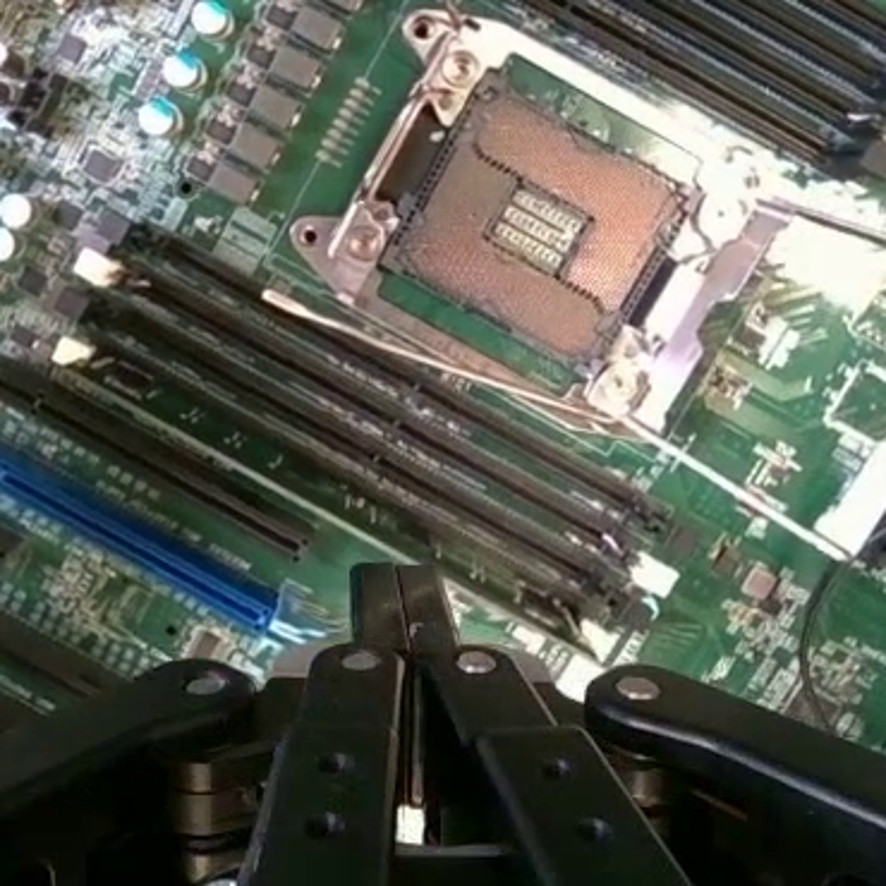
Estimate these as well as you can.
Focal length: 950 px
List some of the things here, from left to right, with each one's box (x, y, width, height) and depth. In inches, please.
1. white plastic connector: [72, 249, 53, 38]; 8.5 in
2. black PCIe slot: [91, 333, 541, 290]; 9.0 in
3. black PCIe slot: [91, 309, 536, 280]; 9.2 in

